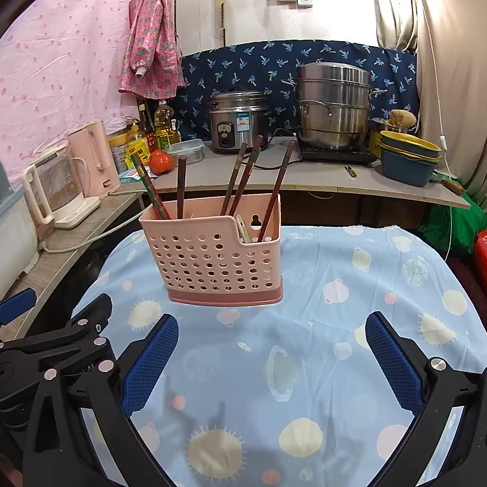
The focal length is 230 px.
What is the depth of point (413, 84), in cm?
71.7
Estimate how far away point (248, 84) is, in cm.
90.5
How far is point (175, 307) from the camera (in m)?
0.334
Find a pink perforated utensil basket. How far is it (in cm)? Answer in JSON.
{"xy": [205, 264], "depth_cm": 29.7}
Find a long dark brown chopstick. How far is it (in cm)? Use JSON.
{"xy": [290, 146], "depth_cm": 28.3}
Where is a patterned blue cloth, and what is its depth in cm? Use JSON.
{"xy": [259, 66], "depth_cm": 83.7}
